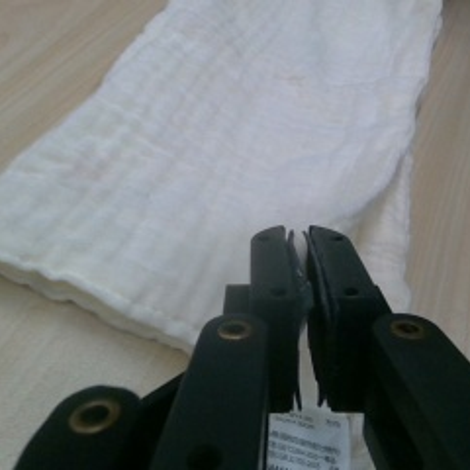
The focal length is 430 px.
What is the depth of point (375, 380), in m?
0.07
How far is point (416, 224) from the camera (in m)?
0.18
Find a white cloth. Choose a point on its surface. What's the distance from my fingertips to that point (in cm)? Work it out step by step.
Where the fingertips would meet: at (295, 259), depth: about 11.2 cm
White cloth: at (237, 136), depth: about 18.0 cm
Forward = object depth - fingertip depth = 18.0 - 11.2 = 6.8 cm
Right of the fingertips: about -1.8 cm
Down from the fingertips: about -4.8 cm
Distance = sqrt(forward^2 + right^2 + down^2) = sqrt(6.8^2 + (-1.8)^2 + (-4.8)^2) = 8.5 cm
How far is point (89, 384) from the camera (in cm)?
11.7
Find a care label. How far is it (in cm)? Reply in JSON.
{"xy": [310, 443], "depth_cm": 9.2}
